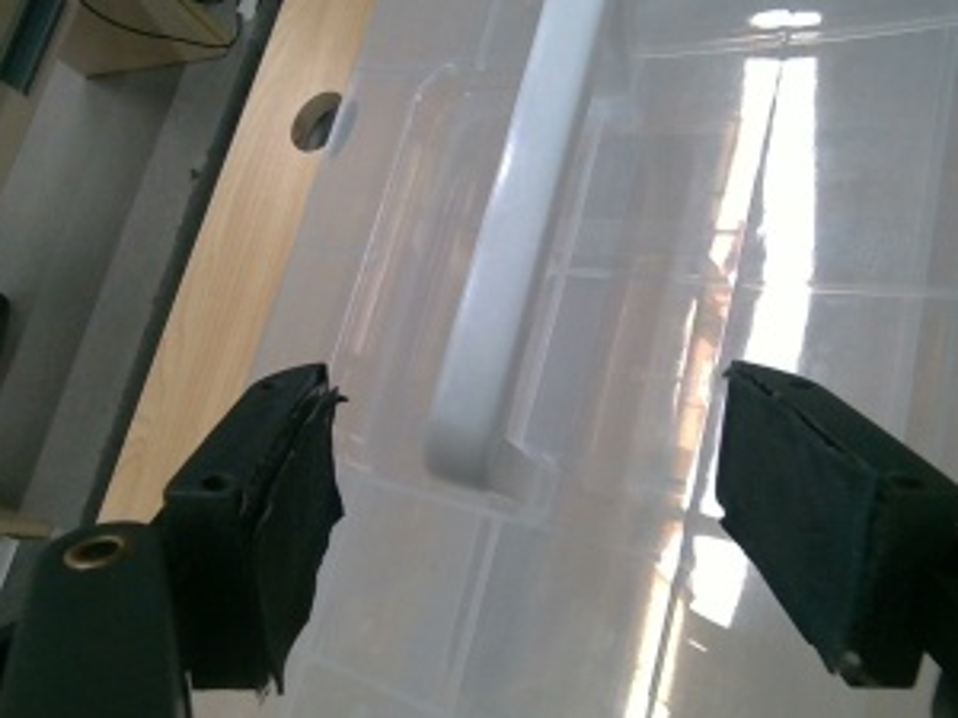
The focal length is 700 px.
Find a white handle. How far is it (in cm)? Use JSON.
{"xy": [483, 422], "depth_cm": 11.8}
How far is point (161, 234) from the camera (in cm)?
152.4
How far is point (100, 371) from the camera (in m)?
1.480
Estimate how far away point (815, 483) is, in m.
0.080
